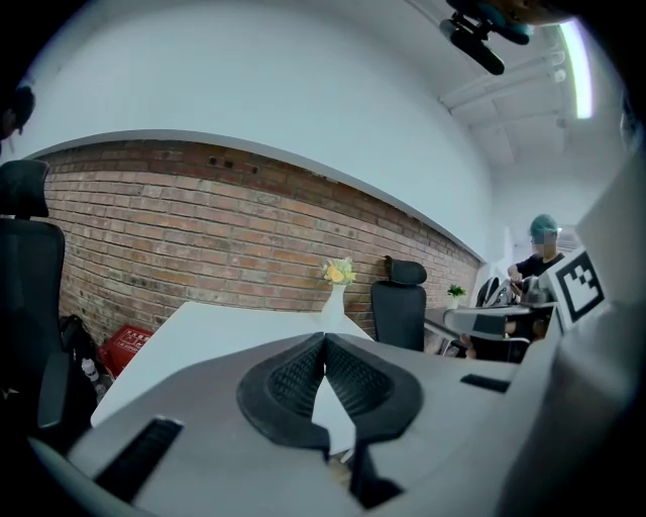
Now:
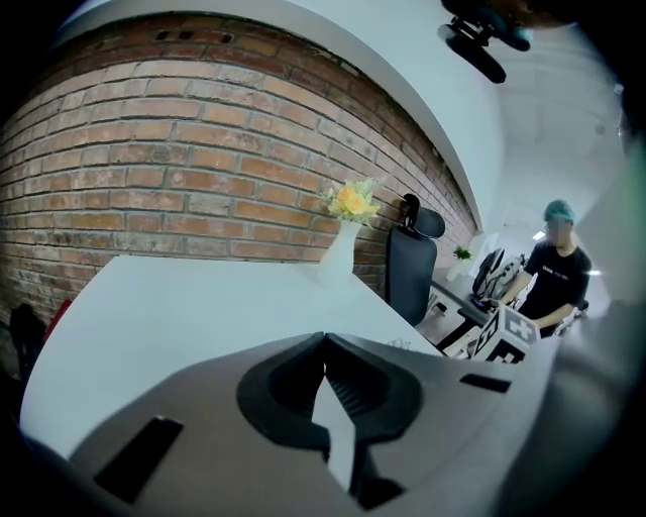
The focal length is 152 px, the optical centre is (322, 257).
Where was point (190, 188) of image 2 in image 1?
[243, 266]
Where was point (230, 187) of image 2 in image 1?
[267, 266]
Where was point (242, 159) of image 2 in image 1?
[273, 250]
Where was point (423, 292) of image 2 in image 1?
[415, 330]
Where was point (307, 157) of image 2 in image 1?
[310, 245]
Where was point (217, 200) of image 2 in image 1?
[259, 274]
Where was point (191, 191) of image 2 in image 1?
[243, 268]
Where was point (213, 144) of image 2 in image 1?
[256, 242]
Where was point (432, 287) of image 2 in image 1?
[426, 324]
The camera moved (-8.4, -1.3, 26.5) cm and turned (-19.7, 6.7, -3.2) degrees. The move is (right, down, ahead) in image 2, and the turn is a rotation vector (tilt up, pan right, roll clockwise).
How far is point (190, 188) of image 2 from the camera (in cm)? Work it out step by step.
Same point in image 1: (243, 266)
Lens distortion: too large to triangulate
Estimated depth ≈ 29.1 cm
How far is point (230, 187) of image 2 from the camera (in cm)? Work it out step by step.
Same point in image 1: (267, 266)
Lens distortion: too large to triangulate
Estimated depth ≈ 34.0 cm
